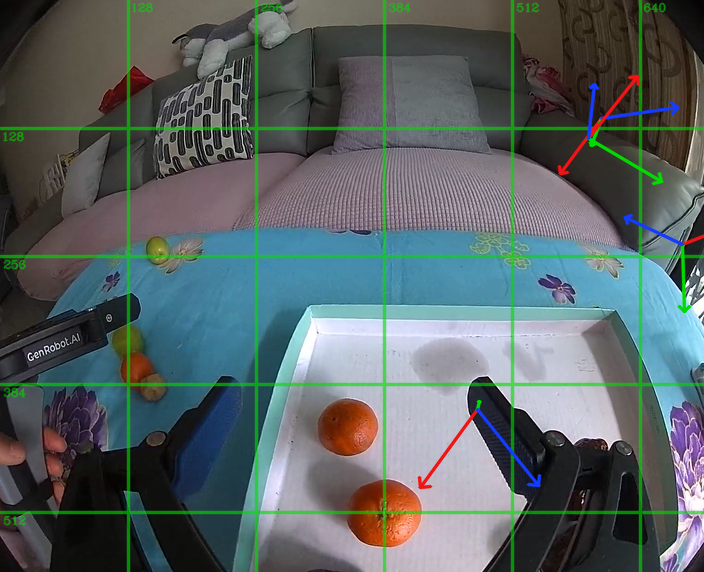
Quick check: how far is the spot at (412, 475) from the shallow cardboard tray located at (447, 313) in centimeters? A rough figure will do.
Somewhere around 12 cm.
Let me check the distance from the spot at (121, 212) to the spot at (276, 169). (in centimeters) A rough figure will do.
Estimated: 48 cm.
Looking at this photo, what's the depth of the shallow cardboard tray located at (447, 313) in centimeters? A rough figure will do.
Depth: 21 cm.
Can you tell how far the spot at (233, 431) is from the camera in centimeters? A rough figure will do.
Its depth is about 17 cm.
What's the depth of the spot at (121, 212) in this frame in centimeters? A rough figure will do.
It's roughly 60 cm from the lens.
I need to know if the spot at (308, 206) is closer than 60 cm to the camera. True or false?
True.
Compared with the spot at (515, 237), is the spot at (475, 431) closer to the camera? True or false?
True.
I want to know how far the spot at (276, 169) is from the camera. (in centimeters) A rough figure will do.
That's 72 cm.
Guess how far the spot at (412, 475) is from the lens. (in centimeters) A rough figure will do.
14 cm, roughly.
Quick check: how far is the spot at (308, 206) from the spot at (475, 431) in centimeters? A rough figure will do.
Roughly 40 cm.
